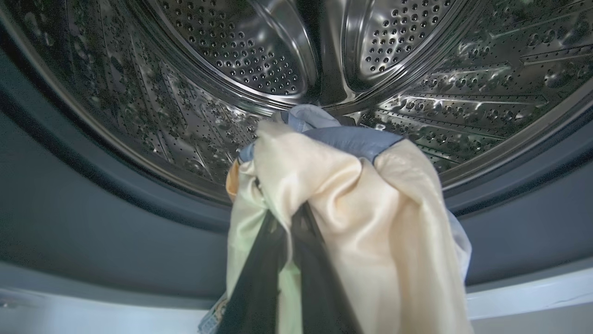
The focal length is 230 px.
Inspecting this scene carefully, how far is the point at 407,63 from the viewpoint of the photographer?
14.15 inches

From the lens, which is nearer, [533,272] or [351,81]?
[533,272]

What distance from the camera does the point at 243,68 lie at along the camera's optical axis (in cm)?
36.0

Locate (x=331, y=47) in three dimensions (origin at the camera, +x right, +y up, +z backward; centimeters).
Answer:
(5.4, 16.4, -32.7)

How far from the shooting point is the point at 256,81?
0.377 m

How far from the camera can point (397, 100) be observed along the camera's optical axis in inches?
14.63

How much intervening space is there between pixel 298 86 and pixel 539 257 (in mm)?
352

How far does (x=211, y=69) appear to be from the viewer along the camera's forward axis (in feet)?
1.159

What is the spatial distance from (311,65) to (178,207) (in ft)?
0.931

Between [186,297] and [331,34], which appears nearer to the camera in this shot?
[186,297]

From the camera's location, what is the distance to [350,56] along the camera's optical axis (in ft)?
1.109

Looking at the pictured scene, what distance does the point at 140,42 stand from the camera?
0.285m

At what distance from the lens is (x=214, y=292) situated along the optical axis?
0.536ft

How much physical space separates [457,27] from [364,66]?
13.6cm

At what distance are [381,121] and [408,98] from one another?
0.173 ft

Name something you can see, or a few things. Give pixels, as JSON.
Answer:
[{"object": "steel drum", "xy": [231, 60]}, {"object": "clothes", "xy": [366, 208]}]

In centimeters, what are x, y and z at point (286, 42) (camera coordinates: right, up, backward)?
(-1.2, 17.5, -33.6)

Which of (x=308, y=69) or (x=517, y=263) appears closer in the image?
(x=517, y=263)
